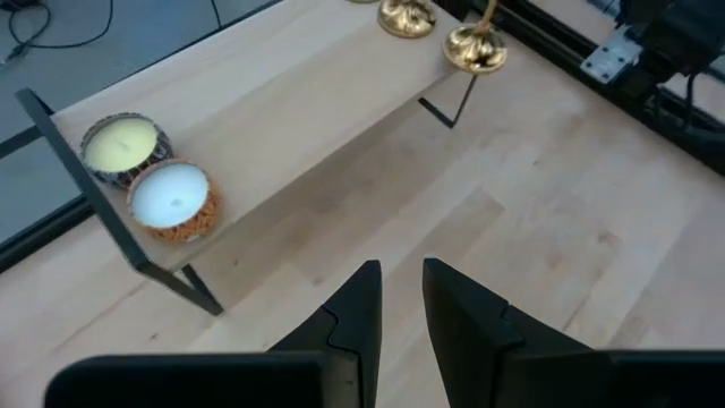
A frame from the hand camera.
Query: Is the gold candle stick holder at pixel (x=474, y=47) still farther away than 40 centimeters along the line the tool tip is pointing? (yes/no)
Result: No
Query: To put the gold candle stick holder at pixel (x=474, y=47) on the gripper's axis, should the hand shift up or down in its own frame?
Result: It's up in the gripper's frame.
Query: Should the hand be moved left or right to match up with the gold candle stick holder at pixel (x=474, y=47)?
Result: Right, I think.
